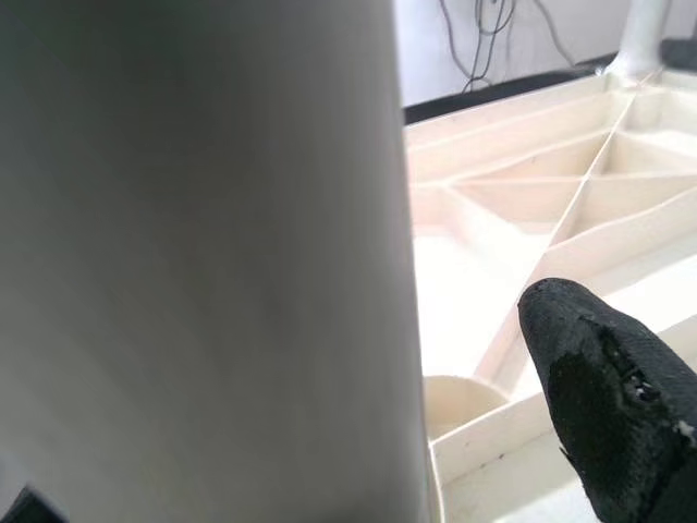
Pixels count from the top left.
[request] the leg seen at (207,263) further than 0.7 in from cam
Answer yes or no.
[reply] yes
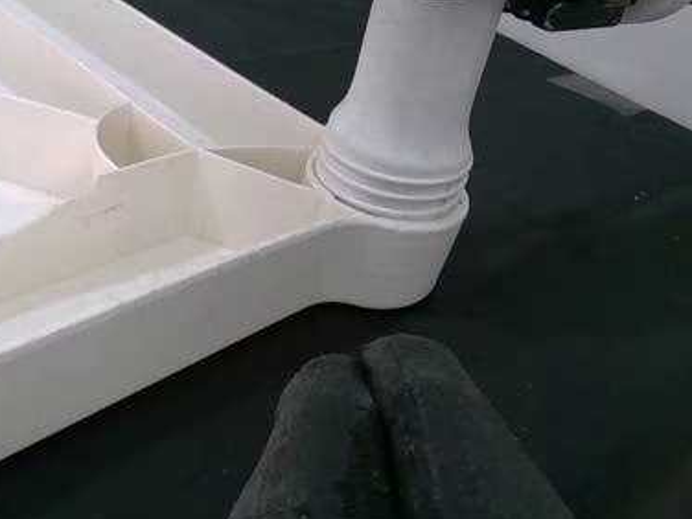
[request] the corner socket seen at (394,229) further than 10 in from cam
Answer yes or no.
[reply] no
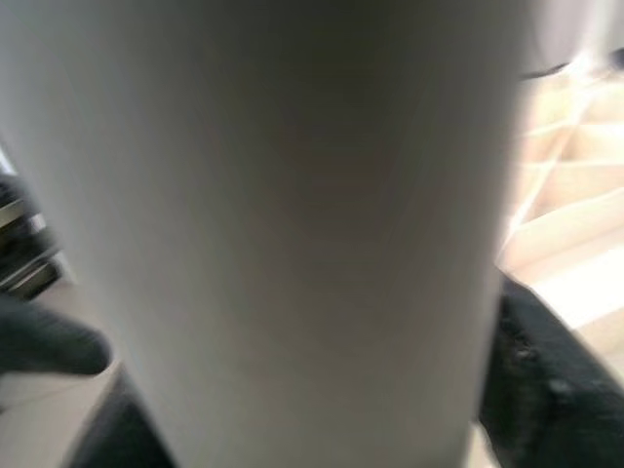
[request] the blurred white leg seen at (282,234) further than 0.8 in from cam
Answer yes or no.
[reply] yes
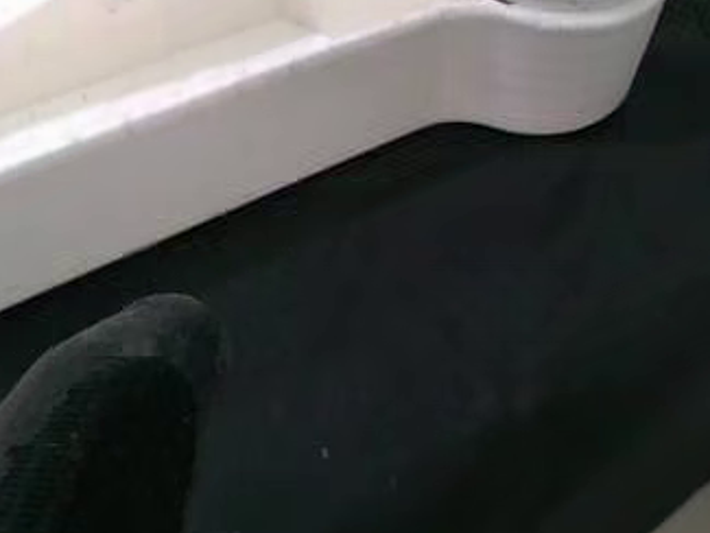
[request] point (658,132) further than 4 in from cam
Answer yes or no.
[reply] yes
